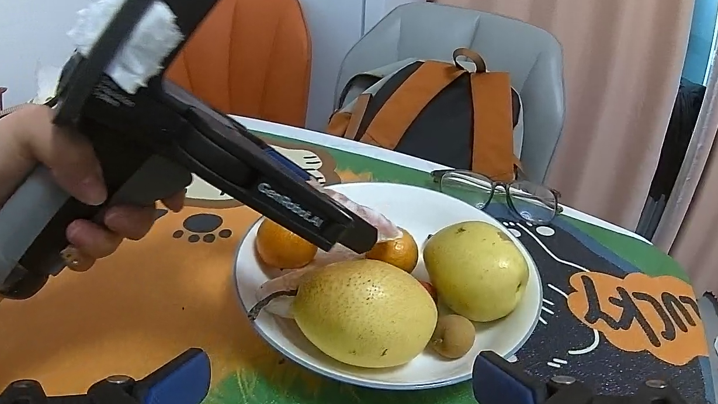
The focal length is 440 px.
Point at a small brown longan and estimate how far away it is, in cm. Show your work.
Pixel: (453, 337)
Endpoints: (447, 358), (459, 315)
Span in pixels = √((459 - 447)² + (358 - 315)²) = 45 px
Physical span ≈ 2.7 cm
Distance from the camera = focal length × physical span / span in pixels = 440 × 2.7 / 45 = 26.4 cm
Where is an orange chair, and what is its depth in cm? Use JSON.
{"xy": [246, 51], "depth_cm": 104.7}
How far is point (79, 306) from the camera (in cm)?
28.7
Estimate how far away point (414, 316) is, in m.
0.226
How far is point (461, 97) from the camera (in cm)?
70.0
